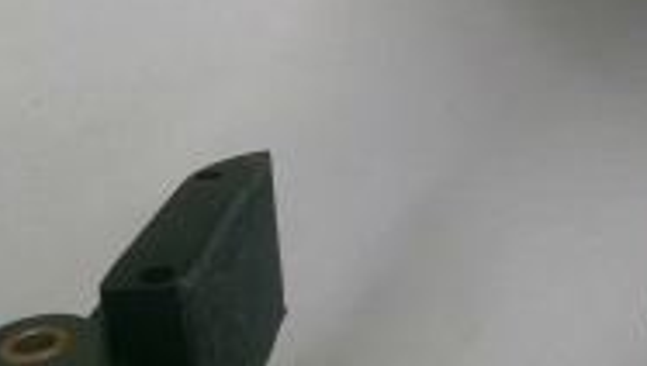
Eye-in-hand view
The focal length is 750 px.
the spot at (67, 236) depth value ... 15.3 cm.
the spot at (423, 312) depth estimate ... 14.7 cm.
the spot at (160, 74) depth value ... 17.9 cm.
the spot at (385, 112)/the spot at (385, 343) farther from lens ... The spot at (385, 112).
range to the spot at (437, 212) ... 16.2 cm.
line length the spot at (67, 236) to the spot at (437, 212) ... 7.5 cm.
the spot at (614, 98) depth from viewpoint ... 18.5 cm.
